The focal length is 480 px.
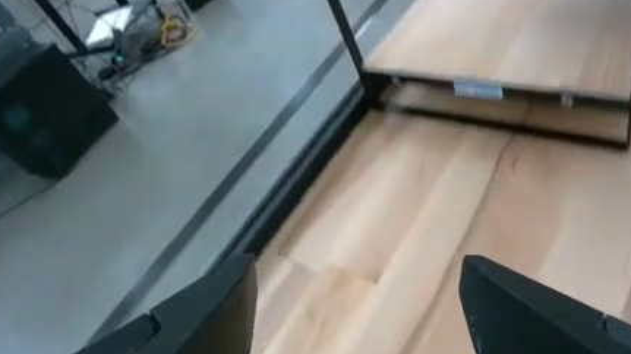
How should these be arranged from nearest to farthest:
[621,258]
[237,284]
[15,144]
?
[237,284] → [621,258] → [15,144]

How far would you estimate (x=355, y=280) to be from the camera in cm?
31.6

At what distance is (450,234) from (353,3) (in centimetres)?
227.1

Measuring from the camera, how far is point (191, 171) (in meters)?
1.97

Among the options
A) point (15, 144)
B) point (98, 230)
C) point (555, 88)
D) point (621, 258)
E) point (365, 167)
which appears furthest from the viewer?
point (15, 144)

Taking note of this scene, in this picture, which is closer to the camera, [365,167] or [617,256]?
[617,256]

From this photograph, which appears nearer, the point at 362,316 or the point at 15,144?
the point at 362,316

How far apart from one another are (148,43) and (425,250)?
116.45 inches

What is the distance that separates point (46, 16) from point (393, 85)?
3.46 meters

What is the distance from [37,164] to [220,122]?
0.93m

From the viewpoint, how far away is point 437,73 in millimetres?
355

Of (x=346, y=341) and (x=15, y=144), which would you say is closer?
(x=346, y=341)

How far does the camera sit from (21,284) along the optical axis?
1.89 meters

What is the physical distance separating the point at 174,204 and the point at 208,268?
1.59m

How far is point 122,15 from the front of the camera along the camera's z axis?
3082 mm

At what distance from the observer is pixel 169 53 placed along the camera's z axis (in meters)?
2.84

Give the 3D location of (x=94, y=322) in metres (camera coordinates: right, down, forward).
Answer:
(-0.753, 0.497, 1.595)

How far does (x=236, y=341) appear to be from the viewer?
8.8 centimetres

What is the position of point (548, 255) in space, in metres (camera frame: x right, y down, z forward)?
(0.137, 0.046, 0.277)

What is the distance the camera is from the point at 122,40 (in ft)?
9.57

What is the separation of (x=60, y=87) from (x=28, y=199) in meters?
0.58

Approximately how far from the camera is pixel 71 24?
3509mm

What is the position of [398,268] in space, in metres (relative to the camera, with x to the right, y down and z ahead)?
(0.055, 0.060, 0.310)
